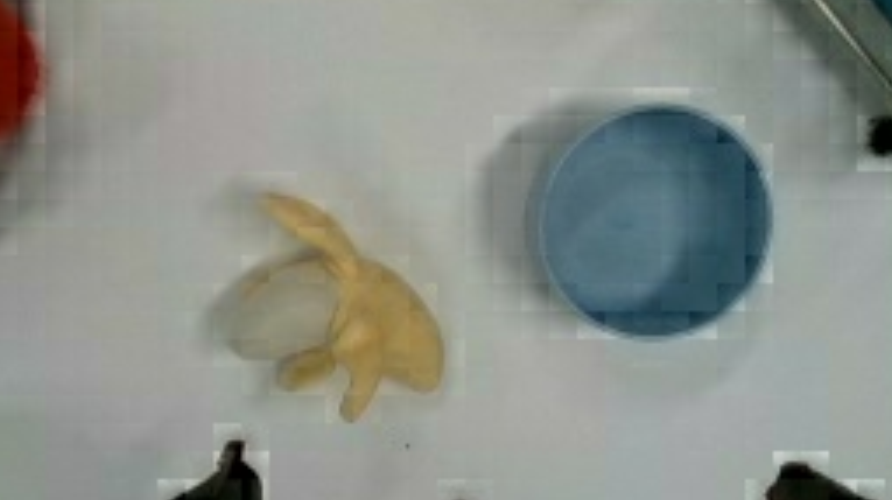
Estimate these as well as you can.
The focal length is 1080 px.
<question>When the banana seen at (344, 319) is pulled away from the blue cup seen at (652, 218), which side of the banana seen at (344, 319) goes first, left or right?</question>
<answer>left</answer>
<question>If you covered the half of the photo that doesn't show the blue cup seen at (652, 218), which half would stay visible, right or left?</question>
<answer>right</answer>
